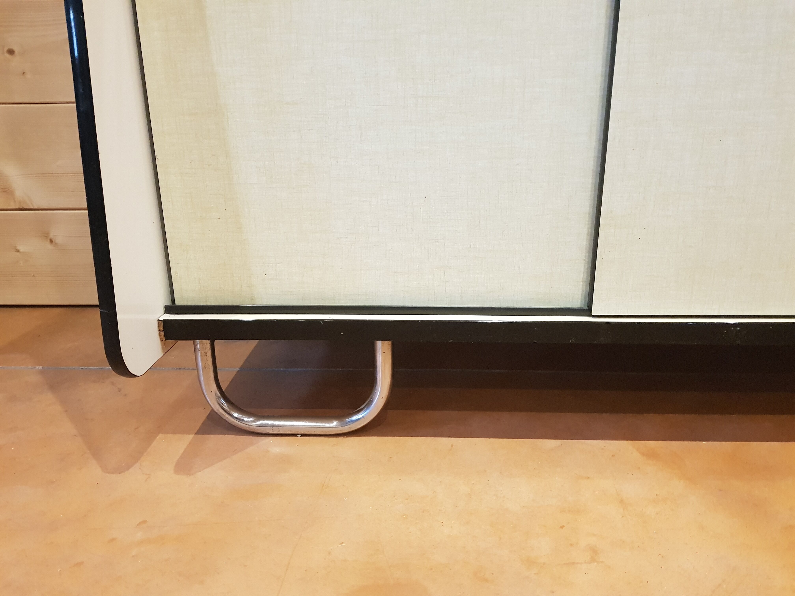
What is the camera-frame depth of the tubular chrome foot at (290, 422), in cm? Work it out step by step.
Edge pixels: (201, 386), (391, 386)
Real size across the line of sight: about 24.6 cm
Apparent size = 391 - 201 = 190 px
Focal length: about 600 px
Distance = focal length * real size / apparent size = 600 * 24.6 / 190 = 77.7 cm
